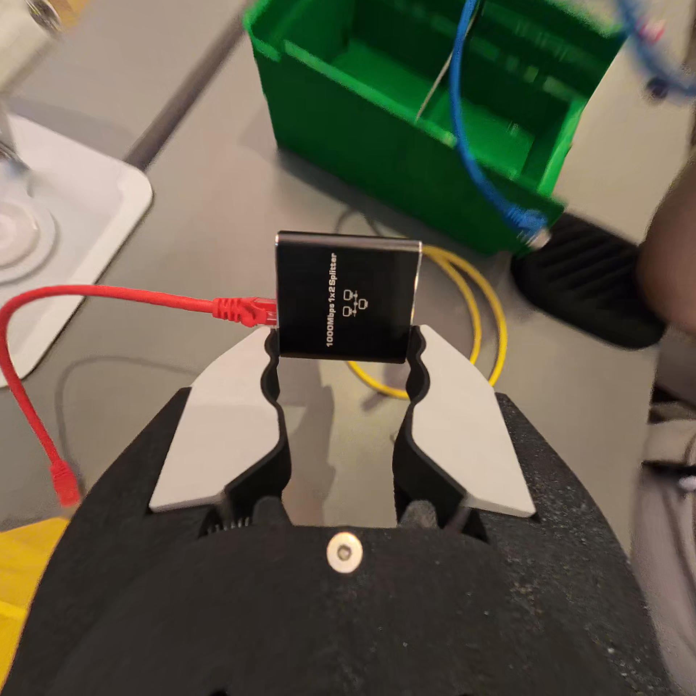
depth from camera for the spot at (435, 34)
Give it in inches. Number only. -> 12.7
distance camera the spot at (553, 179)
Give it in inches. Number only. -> 11.7
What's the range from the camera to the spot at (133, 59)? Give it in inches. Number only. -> 12.3
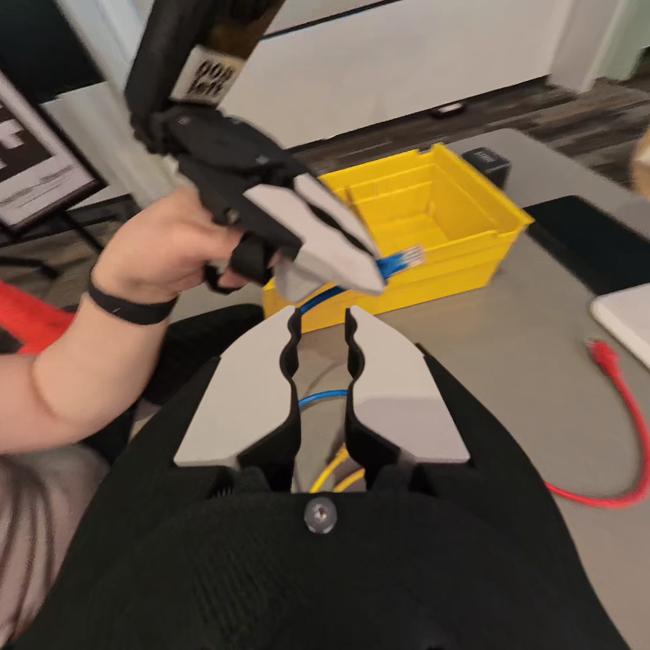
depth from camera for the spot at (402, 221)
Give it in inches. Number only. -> 18.3
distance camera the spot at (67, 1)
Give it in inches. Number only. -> 59.3
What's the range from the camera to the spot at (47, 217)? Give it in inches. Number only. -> 25.4
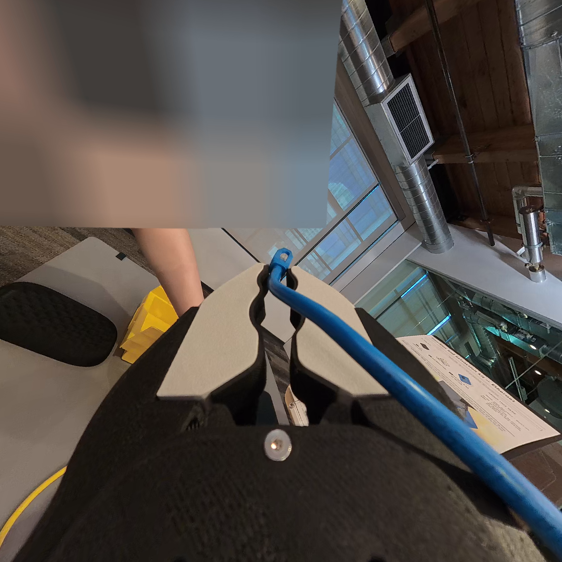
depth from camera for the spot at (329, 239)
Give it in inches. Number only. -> 141.3
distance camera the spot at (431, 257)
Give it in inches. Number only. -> 132.3
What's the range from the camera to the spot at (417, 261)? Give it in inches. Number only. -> 136.1
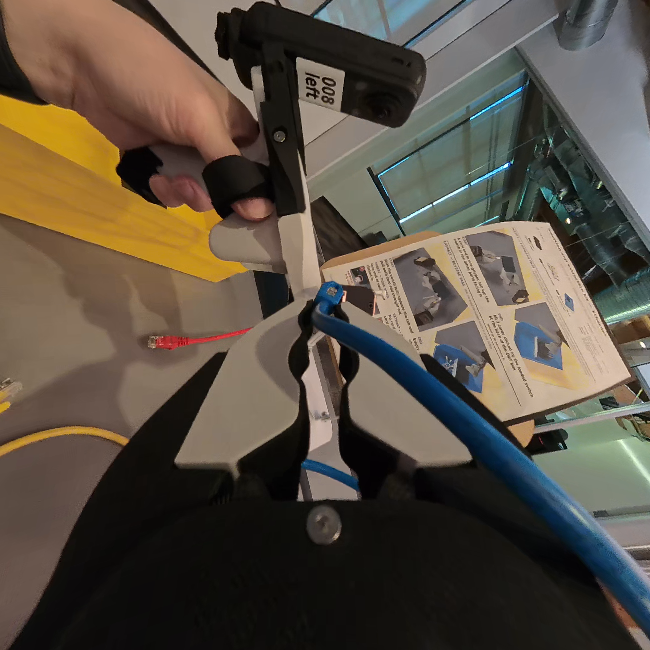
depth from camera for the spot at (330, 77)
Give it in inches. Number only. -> 7.1
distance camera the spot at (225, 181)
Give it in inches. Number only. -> 5.8
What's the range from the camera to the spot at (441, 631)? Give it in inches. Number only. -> 1.6
